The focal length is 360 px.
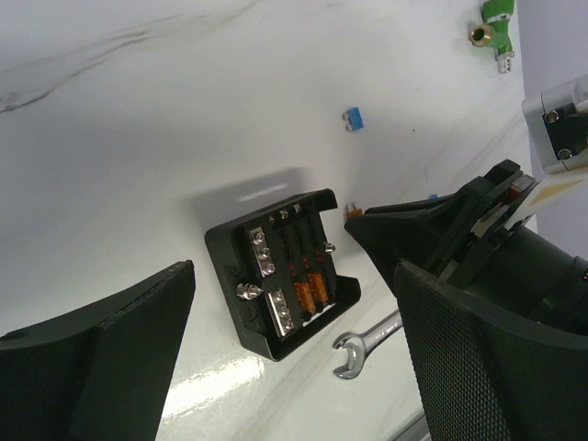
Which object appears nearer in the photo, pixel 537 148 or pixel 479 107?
pixel 537 148

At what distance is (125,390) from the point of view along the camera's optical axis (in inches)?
3.64

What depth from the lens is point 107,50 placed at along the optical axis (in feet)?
0.625

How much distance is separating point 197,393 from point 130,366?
13.5 cm

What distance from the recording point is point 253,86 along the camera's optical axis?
9.86 inches

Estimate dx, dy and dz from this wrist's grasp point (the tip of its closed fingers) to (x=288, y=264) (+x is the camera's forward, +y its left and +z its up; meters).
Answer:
(0.082, -0.003, -0.009)

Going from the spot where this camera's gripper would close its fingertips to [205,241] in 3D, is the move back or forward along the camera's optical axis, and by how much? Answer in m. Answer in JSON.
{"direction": "forward", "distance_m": 0.071}

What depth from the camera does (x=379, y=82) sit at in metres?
0.345

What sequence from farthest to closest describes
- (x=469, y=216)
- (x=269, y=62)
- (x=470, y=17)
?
(x=470, y=17), (x=269, y=62), (x=469, y=216)

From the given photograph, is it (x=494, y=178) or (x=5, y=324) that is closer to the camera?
(x=5, y=324)

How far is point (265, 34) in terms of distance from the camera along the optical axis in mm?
259

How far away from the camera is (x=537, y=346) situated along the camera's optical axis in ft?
0.207

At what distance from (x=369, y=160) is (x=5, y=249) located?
270mm

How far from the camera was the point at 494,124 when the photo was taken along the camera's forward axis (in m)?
0.519

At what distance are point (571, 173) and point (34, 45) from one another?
0.869 feet

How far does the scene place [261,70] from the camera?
25.6cm

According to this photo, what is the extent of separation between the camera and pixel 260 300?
0.223 meters

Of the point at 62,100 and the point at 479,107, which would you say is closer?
the point at 62,100

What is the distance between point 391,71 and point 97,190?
29.7cm

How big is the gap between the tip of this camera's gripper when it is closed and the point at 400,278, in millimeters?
49

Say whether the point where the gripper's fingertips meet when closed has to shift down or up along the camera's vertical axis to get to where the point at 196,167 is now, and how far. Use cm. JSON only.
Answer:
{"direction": "up", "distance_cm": 5.1}

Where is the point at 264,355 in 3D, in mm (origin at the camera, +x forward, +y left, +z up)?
(215, 18, -80)

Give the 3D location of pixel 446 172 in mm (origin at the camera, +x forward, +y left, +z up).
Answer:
(419, -178, 58)

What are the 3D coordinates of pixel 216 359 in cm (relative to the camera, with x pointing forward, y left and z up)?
(22.2, 4.8, -8.5)

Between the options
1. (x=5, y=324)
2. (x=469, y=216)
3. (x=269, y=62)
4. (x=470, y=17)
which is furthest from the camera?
(x=470, y=17)

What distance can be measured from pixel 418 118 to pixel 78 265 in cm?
34.5

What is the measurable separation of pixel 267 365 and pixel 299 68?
22.2 centimetres
